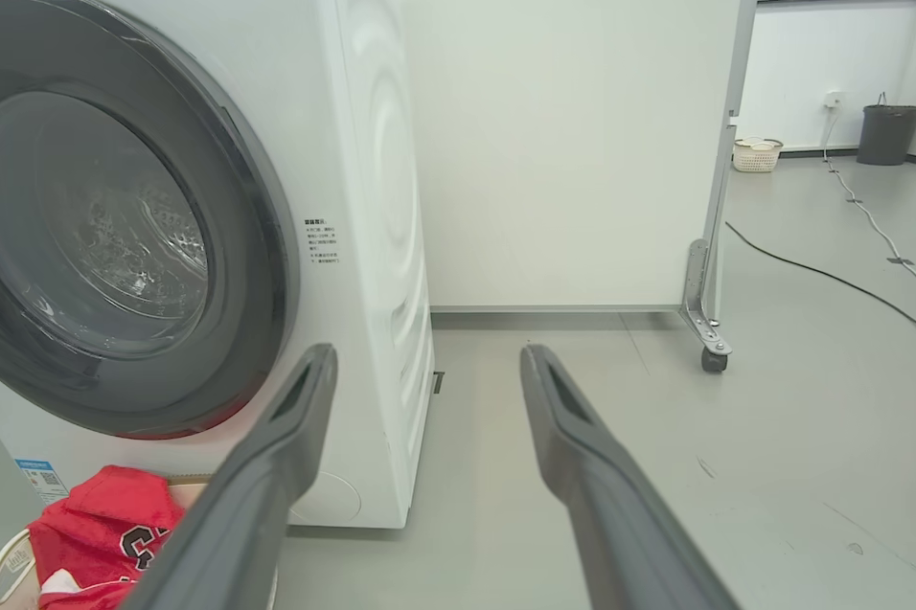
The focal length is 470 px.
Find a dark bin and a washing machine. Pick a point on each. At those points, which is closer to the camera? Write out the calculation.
Dark bin: pixel (889, 125), depth ≈ 225.2 cm
Washing machine: pixel (126, 140), depth ≈ 45.8 cm
Comparison: 45.8 < 225.2
Closer: washing machine
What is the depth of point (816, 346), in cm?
104.9
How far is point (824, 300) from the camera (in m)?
1.233
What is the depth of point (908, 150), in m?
2.328
